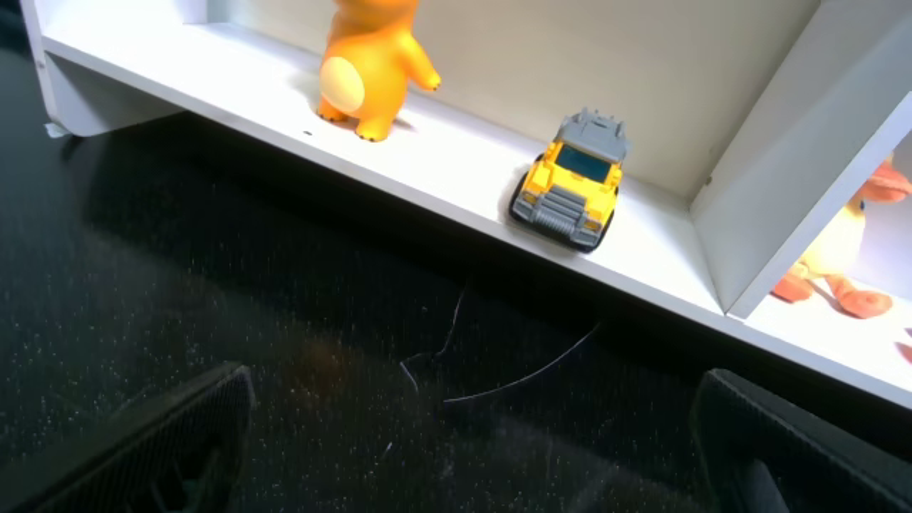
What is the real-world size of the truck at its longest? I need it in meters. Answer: 0.088
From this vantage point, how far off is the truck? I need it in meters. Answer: 0.279
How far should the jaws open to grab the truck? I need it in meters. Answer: 0.055
